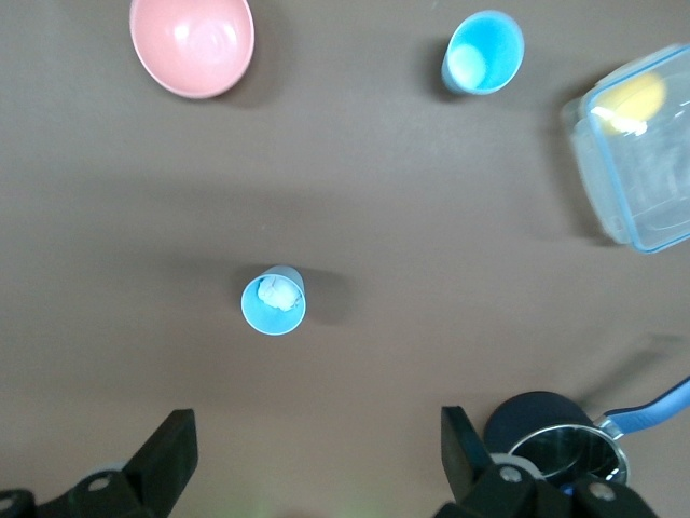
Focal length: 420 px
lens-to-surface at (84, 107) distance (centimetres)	51.3
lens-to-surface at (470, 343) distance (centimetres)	58.8
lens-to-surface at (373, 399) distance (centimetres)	61.4
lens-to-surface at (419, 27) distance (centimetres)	48.4
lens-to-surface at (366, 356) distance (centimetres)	59.6
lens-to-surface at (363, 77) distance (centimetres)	49.9
